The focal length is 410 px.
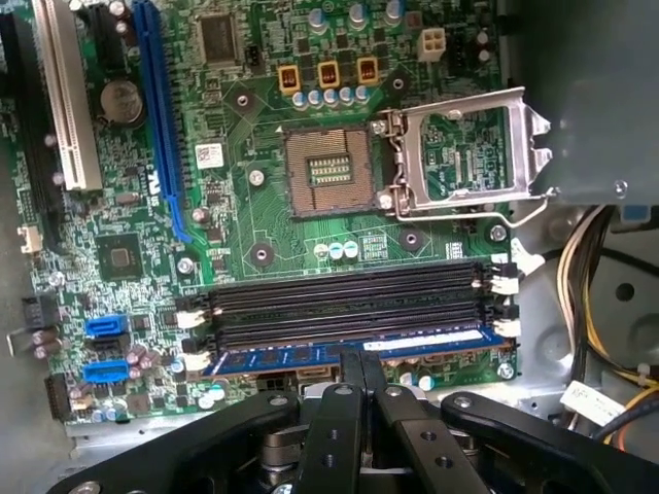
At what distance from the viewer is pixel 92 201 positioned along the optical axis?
20.1 centimetres

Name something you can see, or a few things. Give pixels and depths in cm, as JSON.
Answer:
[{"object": "ram", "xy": [278, 360], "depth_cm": 19.1}, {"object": "open processor socket", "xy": [324, 171], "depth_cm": 19.9}]

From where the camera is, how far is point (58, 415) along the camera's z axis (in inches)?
8.31

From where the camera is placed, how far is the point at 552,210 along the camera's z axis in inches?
8.30

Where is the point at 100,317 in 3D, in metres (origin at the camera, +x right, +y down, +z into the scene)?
(-0.119, 0.034, 0.208)

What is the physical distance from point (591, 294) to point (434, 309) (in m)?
0.090

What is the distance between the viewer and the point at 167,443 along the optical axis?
0.090m

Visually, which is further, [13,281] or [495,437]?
[13,281]

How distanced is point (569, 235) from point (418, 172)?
3.51 inches

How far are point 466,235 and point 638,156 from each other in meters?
0.085

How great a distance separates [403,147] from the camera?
0.627 ft

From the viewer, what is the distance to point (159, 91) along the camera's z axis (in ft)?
0.612

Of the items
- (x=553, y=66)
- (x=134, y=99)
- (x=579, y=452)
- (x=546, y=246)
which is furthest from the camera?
(x=546, y=246)

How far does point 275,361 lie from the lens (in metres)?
0.191

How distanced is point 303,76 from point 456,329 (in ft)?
0.461

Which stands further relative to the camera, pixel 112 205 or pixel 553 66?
pixel 112 205

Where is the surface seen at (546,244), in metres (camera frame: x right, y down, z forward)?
(0.113, -0.004, 0.212)

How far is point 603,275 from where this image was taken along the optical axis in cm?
21.4
